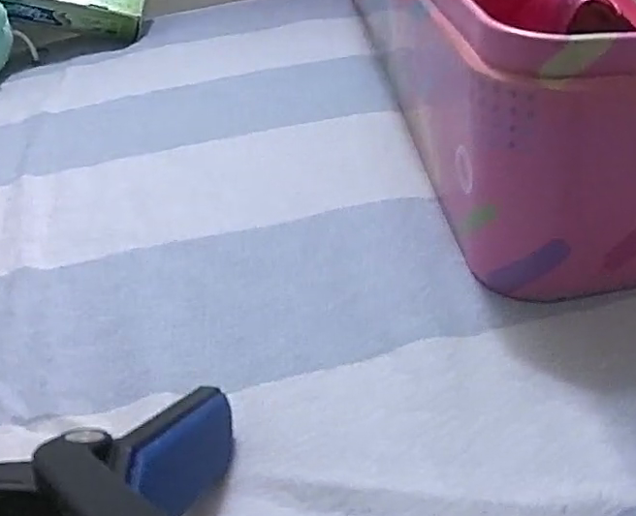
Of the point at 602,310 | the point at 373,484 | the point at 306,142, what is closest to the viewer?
the point at 373,484

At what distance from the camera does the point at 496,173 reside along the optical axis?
0.480 ft

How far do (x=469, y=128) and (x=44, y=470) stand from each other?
0.11 m

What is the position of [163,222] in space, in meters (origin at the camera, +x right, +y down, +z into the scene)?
(-0.047, -0.010, 0.207)

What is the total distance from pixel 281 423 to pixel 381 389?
2.2 centimetres

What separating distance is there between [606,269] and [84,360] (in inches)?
5.01

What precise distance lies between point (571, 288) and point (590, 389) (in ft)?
0.09

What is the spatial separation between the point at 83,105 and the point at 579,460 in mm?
239

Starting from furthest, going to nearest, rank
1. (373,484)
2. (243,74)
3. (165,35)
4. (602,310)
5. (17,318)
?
1. (165,35)
2. (243,74)
3. (17,318)
4. (602,310)
5. (373,484)

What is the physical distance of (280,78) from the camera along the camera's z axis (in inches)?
10.86

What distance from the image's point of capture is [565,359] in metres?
0.15

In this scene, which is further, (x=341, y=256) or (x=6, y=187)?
(x=6, y=187)

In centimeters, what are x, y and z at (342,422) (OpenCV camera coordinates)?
(0.4, 3.4, 14.3)

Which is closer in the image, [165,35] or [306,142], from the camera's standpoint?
[306,142]

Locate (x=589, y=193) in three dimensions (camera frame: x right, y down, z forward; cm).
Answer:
(5.7, -1.4, 13.9)

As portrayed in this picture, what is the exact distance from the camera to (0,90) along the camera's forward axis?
31.3 centimetres

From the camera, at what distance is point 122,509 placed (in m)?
0.08

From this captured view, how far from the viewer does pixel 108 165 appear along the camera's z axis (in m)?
0.24

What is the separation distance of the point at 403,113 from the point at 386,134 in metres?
0.01

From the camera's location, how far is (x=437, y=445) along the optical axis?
0.14 meters

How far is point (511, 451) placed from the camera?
0.429 ft

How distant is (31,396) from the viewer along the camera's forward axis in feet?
0.52

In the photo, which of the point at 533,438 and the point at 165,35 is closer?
the point at 533,438
